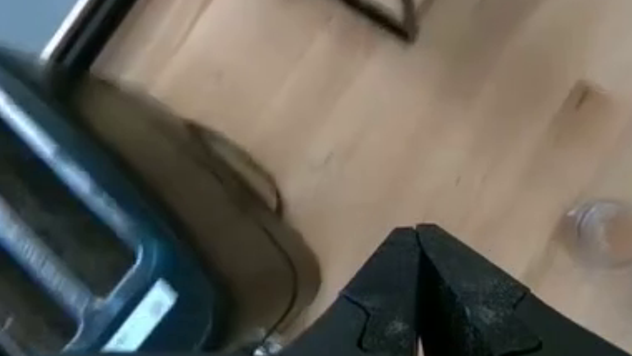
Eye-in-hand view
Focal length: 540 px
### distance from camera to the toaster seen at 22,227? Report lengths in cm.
27.5 cm or so.

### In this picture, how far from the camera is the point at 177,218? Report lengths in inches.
It's roughly 9.9 in from the lens.

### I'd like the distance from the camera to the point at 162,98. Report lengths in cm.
It's about 42.3 cm away.

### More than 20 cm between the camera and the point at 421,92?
Yes

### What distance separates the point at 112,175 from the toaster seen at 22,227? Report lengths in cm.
Approximately 5.9 cm.

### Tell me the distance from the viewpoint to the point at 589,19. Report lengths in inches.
14.2 in, roughly.

